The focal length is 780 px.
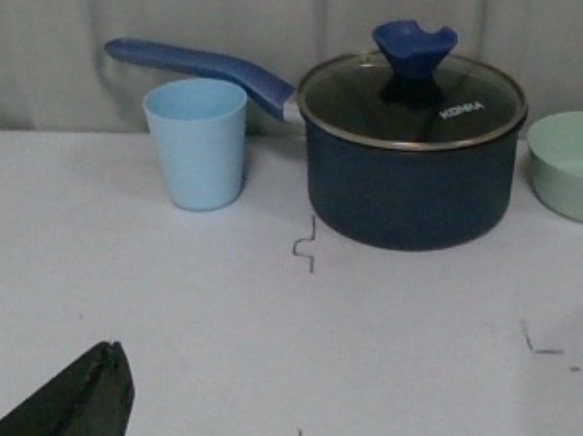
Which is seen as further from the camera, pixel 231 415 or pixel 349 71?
pixel 349 71

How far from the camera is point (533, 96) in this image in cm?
67.2

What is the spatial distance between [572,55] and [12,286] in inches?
18.75

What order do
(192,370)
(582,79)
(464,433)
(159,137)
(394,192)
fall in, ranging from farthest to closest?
(582,79), (159,137), (394,192), (192,370), (464,433)

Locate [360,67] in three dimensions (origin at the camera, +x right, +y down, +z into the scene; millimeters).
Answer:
(57, -122, 624)

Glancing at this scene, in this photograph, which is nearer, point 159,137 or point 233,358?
point 233,358

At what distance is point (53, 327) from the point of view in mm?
521

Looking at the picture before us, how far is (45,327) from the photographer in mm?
521

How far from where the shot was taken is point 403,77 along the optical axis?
0.592m

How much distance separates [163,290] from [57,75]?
0.843 ft

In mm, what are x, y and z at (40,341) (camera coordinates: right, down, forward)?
(-157, 77, 510)

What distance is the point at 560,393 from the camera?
0.444 metres

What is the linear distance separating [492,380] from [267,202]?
25.5 cm

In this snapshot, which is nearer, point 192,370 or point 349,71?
point 192,370

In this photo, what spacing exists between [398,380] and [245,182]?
265 mm

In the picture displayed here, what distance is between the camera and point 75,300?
0.545 meters

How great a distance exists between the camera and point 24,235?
2.013 ft

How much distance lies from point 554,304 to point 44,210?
1.318ft

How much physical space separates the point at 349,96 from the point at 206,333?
8.08 inches

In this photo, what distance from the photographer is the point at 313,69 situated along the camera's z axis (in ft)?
2.074

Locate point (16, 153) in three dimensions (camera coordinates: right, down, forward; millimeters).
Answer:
(-249, -60, 733)

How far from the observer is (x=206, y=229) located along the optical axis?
2.004 ft

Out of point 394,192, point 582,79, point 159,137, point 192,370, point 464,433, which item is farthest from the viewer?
point 582,79
